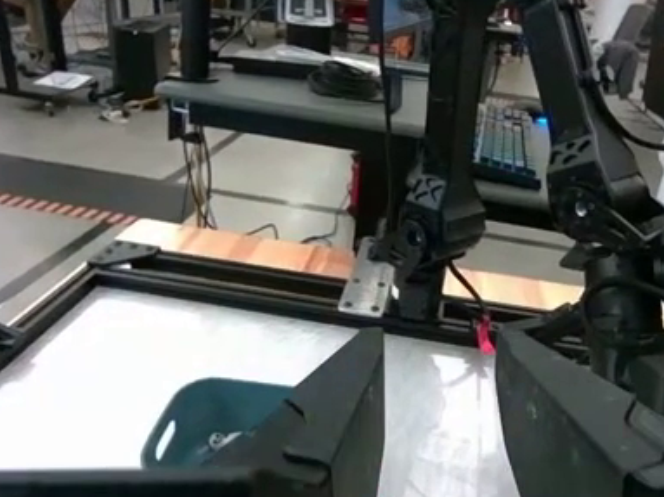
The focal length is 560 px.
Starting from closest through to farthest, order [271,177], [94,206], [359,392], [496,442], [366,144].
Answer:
[359,392] < [496,442] < [366,144] < [94,206] < [271,177]

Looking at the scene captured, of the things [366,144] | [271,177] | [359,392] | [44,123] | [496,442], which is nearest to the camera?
[359,392]

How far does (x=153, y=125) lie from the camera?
12.906ft

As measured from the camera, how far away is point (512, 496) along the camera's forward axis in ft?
1.409

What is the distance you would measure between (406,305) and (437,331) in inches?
1.75

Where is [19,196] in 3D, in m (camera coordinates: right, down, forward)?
(-1.468, -0.245, 2.819)

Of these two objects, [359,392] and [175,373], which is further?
[175,373]

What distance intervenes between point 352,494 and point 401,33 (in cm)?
88.9

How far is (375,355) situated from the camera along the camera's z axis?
9.1cm

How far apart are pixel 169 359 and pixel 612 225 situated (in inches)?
16.41

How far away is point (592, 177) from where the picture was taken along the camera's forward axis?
402 mm

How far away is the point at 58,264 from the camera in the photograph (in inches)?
91.25

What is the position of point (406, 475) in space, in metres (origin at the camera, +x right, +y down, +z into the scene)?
(0.060, 0.183, 0.446)

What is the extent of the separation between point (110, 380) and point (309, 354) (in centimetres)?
18.4

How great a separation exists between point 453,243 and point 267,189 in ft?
8.596

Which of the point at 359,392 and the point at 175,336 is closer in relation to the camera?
the point at 359,392

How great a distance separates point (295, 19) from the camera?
4.024 ft

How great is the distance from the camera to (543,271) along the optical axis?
7.609 ft

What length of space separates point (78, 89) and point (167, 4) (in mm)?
1251

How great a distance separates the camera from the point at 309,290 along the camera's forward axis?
67.4cm

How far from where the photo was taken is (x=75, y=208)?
274.9cm

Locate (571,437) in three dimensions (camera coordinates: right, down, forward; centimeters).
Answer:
(3.0, 2.4, 6.8)

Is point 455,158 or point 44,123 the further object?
point 44,123
